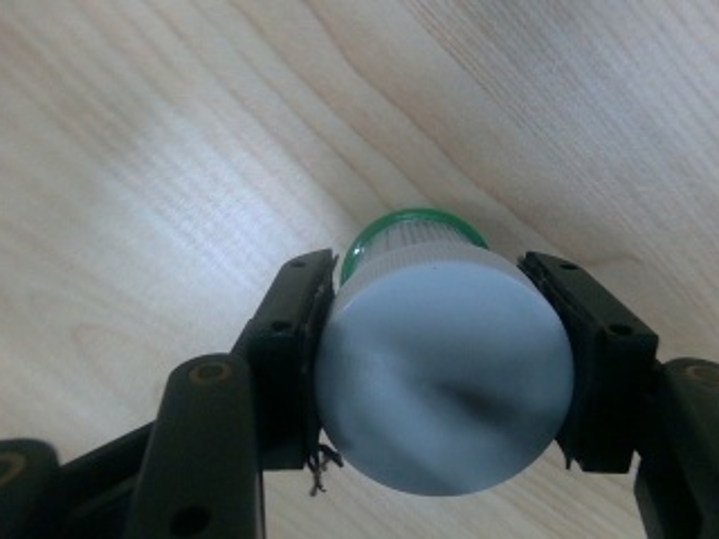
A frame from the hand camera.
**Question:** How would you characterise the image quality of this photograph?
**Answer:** Somewhat soft and slightly blurry.

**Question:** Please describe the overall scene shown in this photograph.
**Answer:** A black two-jaw gripper holds a container with a round white cap, seen from above. Part of the container's green body is visible beyond the cap. Beneath it is a light surface with a wood-grain pattern.

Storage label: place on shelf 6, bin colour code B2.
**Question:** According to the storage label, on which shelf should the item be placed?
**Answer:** The item should be placed on shelf 6.

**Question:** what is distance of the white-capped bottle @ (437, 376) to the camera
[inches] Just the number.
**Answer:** 3.0

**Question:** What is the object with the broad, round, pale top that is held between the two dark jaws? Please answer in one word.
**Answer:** Bottle

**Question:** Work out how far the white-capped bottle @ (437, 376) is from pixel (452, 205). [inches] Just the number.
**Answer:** 2.8

